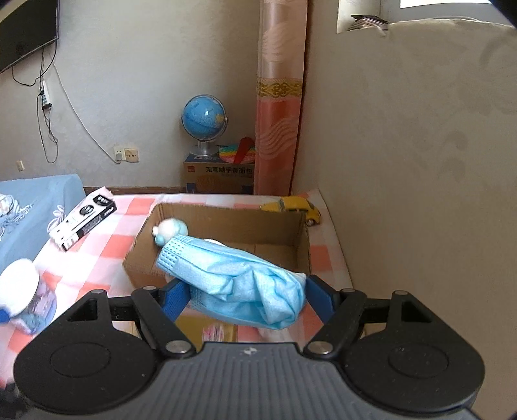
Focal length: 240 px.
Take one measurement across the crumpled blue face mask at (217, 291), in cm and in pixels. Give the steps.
Real size ≈ 4.0 cm
Endpoints: (208, 315), (236, 248)
Apparent size = √((236 − 208)² + (315 − 248)²) = 73 px
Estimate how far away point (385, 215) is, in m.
0.258
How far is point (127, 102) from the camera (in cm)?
107.2
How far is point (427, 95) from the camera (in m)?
0.161
